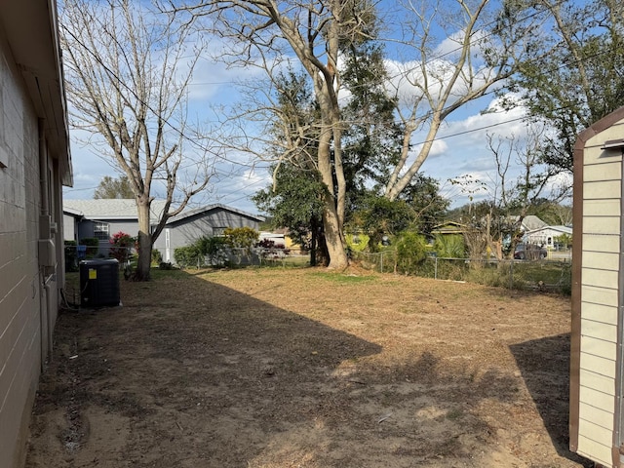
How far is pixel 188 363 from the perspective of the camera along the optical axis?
18.6 ft

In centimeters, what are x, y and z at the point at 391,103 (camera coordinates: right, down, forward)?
(356, -584, 2088)

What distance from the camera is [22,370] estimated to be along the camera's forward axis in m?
3.37

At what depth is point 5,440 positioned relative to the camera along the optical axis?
245 centimetres

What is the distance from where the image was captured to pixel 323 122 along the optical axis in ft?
57.9

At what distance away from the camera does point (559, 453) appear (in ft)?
11.0

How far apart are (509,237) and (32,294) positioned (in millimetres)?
18928

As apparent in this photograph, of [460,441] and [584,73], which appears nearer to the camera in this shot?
[460,441]

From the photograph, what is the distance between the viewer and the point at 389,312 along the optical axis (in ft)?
30.2

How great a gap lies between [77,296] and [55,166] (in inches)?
121

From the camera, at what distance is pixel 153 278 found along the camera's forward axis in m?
16.0

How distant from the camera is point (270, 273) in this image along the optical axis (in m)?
17.8

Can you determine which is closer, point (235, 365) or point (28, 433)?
point (28, 433)

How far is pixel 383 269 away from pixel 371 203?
295 cm

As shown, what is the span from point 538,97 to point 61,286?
13282 mm

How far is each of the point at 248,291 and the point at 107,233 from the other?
16110 mm

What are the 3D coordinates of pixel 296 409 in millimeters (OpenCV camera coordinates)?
(-136, 1579, 4199)

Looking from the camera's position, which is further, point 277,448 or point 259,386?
point 259,386

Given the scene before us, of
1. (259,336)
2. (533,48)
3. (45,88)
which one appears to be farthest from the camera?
(533,48)

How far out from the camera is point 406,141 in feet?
67.2

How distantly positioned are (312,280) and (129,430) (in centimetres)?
1173

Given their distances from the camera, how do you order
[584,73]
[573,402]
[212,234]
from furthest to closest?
1. [212,234]
2. [584,73]
3. [573,402]

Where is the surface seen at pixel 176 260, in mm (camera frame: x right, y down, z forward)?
(-6126, 1216, 21109)
